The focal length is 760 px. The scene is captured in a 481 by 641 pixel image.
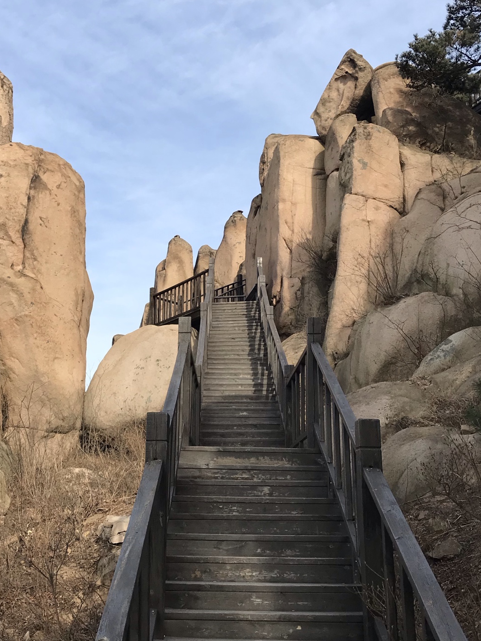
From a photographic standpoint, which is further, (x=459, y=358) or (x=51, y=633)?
(x=459, y=358)

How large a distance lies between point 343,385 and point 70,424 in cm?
568

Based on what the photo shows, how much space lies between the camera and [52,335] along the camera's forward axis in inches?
616

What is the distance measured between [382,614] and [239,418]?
6197 mm

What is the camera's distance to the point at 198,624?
5.12 metres

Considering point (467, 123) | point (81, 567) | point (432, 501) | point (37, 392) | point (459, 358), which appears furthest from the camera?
point (467, 123)

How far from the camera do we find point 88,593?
8580 millimetres

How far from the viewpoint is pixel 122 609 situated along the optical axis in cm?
365

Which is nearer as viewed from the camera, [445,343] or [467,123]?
[445,343]

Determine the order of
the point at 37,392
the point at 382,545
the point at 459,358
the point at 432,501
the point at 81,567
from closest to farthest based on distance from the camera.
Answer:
1. the point at 382,545
2. the point at 432,501
3. the point at 81,567
4. the point at 459,358
5. the point at 37,392

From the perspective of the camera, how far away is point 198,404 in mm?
9937

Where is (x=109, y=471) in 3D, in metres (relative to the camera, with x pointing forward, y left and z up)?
(12.48, 2.15, -2.48)

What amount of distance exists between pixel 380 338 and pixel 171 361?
17.1ft

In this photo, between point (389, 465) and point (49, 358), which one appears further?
point (49, 358)

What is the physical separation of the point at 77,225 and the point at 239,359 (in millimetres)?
4987

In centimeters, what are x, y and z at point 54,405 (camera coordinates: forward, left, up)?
(1532, 377, -172)

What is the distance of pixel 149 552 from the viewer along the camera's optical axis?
4649mm

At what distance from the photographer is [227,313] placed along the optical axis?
18328mm

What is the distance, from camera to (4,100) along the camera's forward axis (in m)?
18.0

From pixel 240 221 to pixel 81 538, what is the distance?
2777 cm

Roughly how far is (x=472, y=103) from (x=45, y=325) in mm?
13737

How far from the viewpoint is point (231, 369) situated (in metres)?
14.4

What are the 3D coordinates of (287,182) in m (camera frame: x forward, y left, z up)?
(21.70, -1.33, 3.95)
